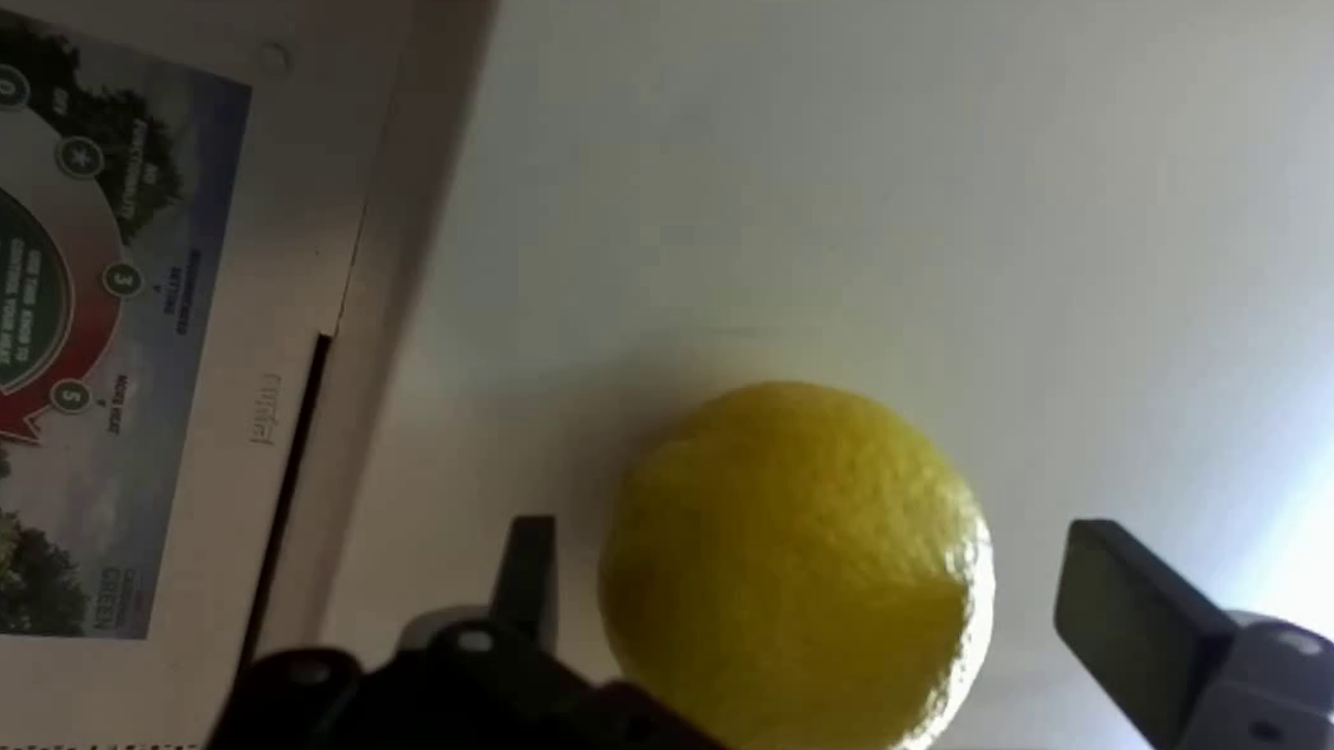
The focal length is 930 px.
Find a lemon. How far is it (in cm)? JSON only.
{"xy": [794, 556], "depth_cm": 13.6}
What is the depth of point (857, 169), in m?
0.17
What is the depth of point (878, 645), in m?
0.14
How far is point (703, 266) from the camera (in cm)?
16.9
